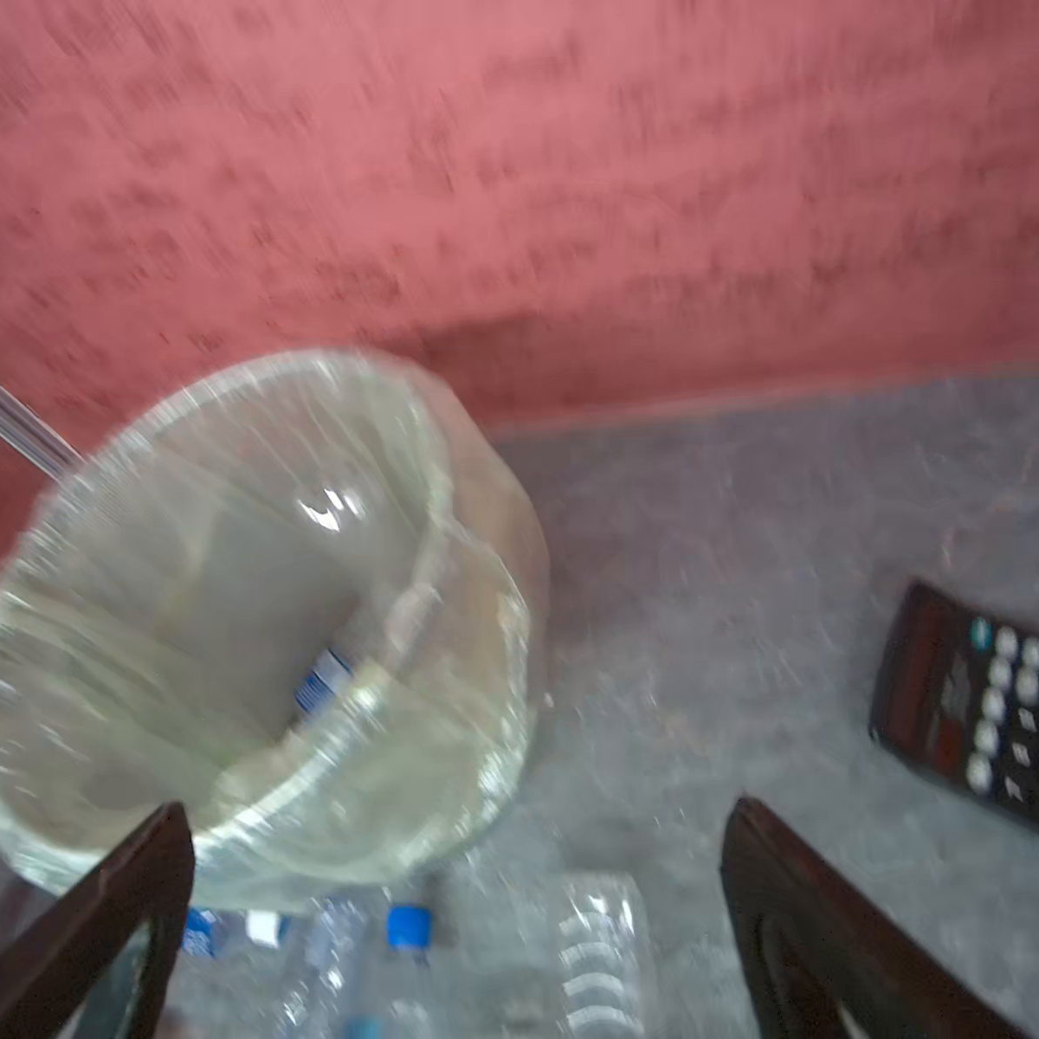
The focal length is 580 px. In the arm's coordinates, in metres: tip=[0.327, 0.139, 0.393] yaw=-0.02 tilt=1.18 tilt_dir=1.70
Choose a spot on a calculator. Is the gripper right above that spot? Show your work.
Calculator: at (1022, 719)
Spot straight below the gripper: (650, 984)
Gap right in the picture ≈ 0.249 m
Gap up in the picture ≈ 0.119 m
Picture right, in the arm's axes = (cos(yaw), sin(yaw)) = (cos(-0.02), sin(-0.02)) = (1.000, -0.020)
Picture up, in the arm's axes = (-sin(yaw), cos(yaw)) = (0.020, 1.000)
Move = gap right × picture right + gap up × picture up = 0.249 × (1.000, -0.020) + 0.119 × (0.020, 1.000) = (0.251, 0.114) m
Goal = tip + move = (0.327, 0.139) + (0.251, 0.114) = (0.578, 0.253) m
Distance to move = √(0.251² + 0.114²) = 0.276 m
Lined up (within 0.02 m)? 0.276 ≥ 0.02, so no
